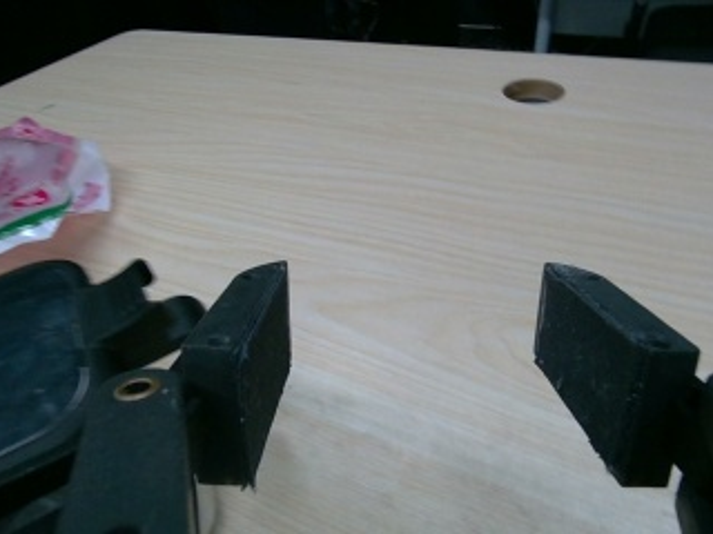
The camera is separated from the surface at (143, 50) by 0.583 m.
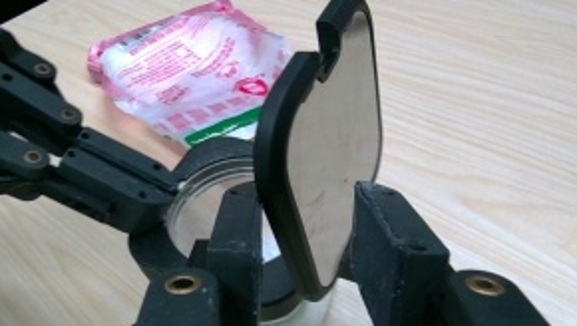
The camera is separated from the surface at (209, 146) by 0.193 m.
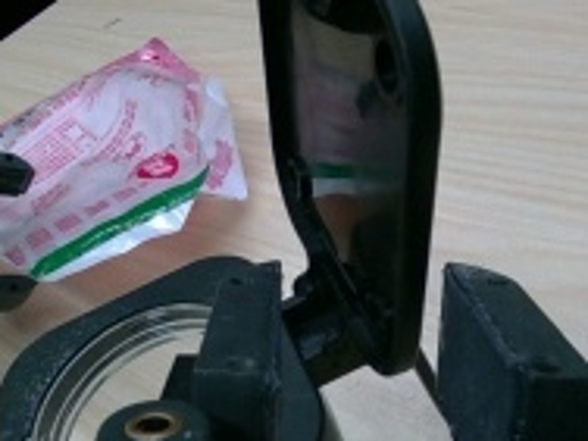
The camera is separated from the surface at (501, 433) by 0.077 m.
